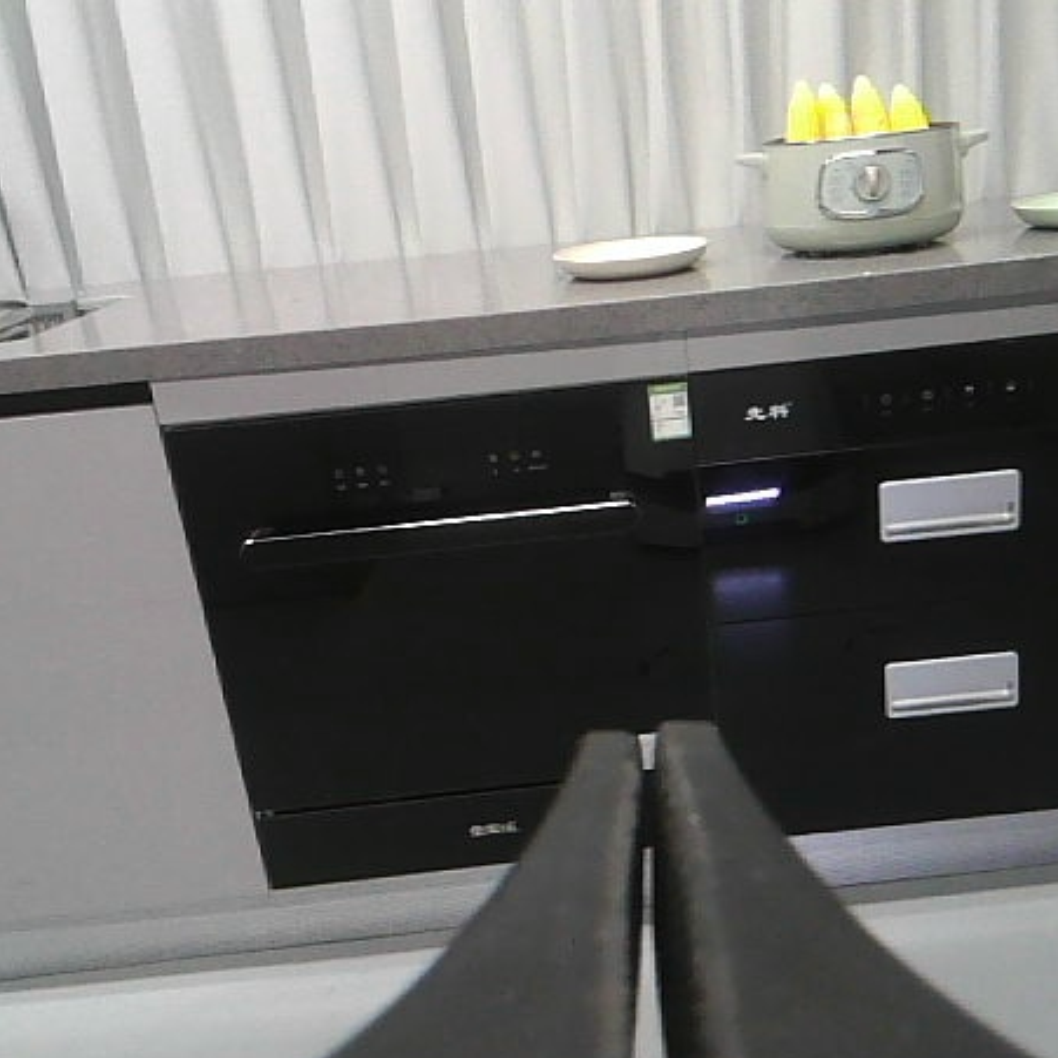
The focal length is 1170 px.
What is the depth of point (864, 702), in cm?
145.3
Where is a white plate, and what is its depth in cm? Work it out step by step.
Location: (650, 256)
Edges: (562, 265), (702, 251)
Size in the image = √((702 − 562)² + (265 − 251)²) = 141 px
True size ≈ 16.8 cm
Depth = focal length × true size / size in the image = 1170 × 16.8 / 141 = 139.4 cm
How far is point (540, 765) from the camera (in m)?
1.455
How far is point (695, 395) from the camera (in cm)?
130.7
